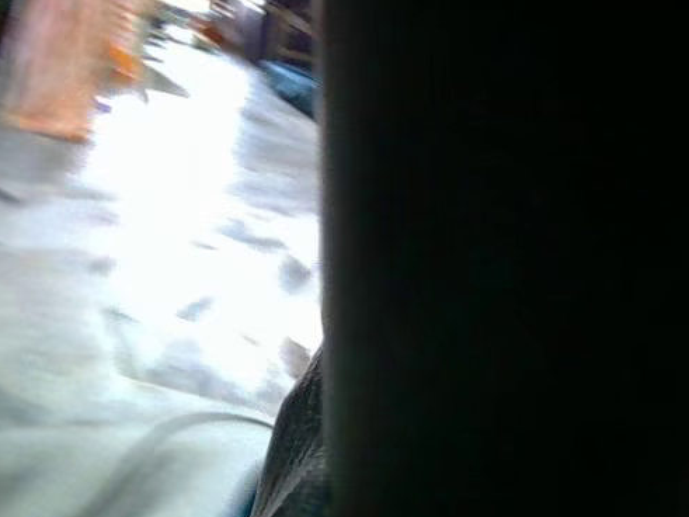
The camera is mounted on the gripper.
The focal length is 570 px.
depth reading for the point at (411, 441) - 55 millimeters
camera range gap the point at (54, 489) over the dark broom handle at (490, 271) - 870 millimeters
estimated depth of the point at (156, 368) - 1197 millimeters
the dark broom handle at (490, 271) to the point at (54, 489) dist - 1049 millimeters
